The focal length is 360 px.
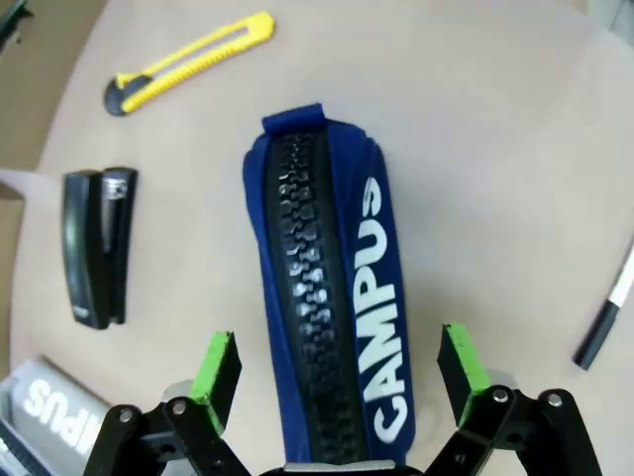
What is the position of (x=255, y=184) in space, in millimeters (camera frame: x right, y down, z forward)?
(-26, -26, 150)

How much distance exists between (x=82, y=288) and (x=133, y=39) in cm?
20.6

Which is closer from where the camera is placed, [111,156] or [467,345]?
[467,345]

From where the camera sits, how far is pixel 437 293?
215mm

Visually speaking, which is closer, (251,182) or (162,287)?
(251,182)

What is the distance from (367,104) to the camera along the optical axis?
0.22 m

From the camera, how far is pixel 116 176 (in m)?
0.23

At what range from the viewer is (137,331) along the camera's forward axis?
0.819 ft

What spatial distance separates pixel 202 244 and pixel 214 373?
5.59 inches

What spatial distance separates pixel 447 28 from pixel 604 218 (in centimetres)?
17.1

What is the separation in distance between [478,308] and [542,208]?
78 millimetres

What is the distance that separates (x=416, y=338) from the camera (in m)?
0.22

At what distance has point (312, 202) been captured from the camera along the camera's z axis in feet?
0.45

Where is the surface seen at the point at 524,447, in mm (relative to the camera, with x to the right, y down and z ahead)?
(61, 59, 82)

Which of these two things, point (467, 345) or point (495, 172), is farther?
point (495, 172)

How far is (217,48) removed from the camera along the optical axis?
0.751ft

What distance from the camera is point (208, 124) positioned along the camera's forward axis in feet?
0.77
